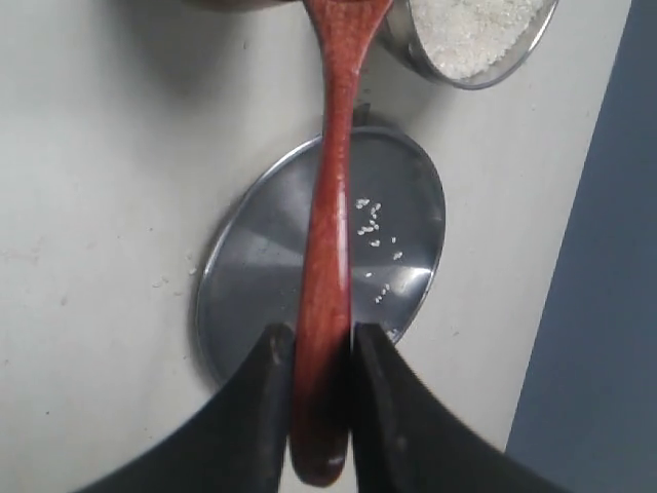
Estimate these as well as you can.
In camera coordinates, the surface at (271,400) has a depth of 8.3 centimeters.
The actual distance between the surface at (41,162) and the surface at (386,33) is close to 16.6 centimeters.
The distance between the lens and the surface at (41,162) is 21.2 centimeters.
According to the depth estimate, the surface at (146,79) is 22.7 centimeters from the camera.
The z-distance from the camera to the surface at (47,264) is 22.6 centimeters.
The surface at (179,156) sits 24.9 centimeters from the camera.
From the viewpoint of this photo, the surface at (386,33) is 24.8 centimeters away.
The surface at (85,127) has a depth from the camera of 21.8 centimeters.
